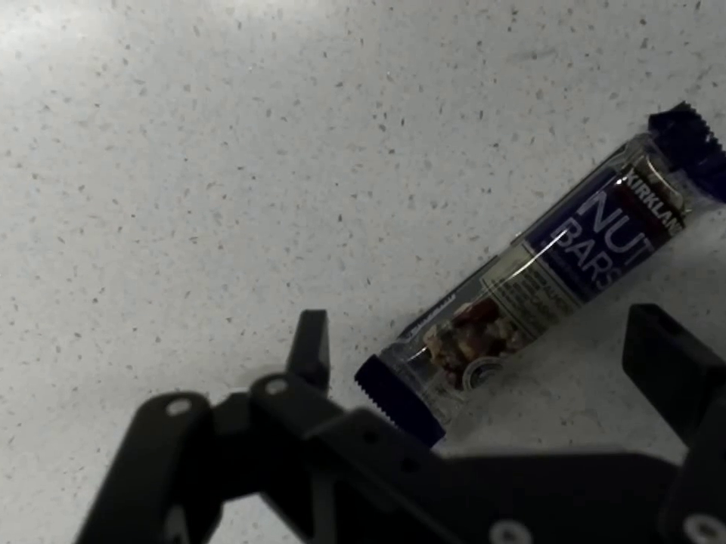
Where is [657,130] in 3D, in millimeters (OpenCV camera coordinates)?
(105, -50, 194)

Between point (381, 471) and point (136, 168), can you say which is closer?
point (381, 471)

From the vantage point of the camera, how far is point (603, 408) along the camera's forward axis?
23.3cm

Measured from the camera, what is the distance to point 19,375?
0.270m

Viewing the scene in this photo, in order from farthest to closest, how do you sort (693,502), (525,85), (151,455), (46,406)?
(46,406) → (525,85) → (151,455) → (693,502)

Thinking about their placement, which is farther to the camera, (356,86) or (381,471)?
(356,86)

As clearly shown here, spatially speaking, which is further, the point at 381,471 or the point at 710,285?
the point at 710,285

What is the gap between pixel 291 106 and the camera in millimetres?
221

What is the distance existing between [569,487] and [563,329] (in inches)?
5.96

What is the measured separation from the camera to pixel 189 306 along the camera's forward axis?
24.8cm

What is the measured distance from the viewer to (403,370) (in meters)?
0.226

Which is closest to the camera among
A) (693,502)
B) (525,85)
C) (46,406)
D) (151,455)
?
(693,502)

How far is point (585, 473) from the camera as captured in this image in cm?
8.8

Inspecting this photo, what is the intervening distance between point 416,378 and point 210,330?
0.312 ft

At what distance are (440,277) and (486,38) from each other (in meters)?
0.094

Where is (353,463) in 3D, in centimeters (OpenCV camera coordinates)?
(-0.1, 2.9, 8.5)

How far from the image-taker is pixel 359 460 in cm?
8.6

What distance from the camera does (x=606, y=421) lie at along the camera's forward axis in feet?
0.769

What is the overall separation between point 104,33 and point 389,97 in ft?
0.388

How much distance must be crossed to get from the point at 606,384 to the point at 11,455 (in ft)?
0.940

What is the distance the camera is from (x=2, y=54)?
0.232 metres

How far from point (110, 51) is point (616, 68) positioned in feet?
0.651

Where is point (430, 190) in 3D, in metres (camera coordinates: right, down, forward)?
(0.027, -0.033, 0.221)
